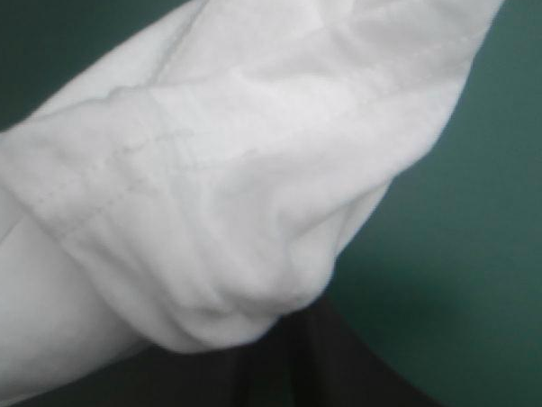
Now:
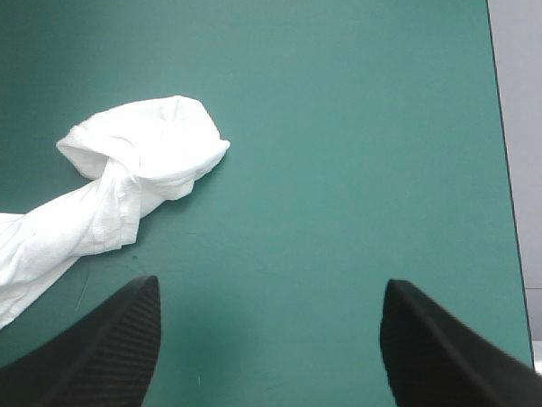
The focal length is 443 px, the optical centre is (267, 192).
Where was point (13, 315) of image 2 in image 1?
out of view
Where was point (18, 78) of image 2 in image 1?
out of view
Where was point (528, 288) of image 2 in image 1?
out of view
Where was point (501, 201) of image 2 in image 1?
out of view
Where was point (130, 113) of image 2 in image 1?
out of view
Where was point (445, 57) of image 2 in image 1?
out of view
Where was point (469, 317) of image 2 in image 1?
out of view
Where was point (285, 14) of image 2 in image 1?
out of view
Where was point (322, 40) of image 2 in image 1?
out of view
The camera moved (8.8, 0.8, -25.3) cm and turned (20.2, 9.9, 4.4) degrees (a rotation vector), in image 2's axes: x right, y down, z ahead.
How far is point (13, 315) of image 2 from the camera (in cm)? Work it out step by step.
In image 1: out of view, so can't triangulate
Depth by eye ≈ 32.2 cm
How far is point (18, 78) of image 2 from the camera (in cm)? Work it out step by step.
In image 1: out of view, so can't triangulate
Depth by eye ≈ 37.6 cm
